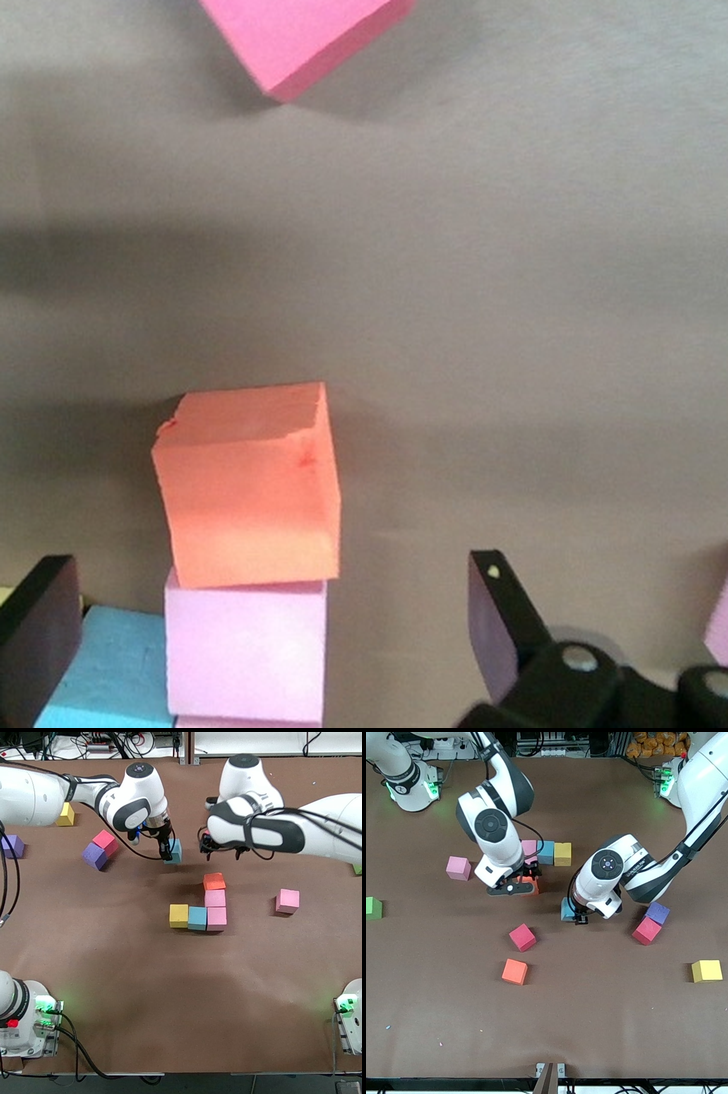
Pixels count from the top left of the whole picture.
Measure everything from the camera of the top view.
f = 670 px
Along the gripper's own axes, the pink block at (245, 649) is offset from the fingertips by 0.7in to the left, 3.1in down and 3.3in forward.
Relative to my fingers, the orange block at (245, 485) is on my left.
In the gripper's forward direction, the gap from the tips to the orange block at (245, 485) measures 2.9in.
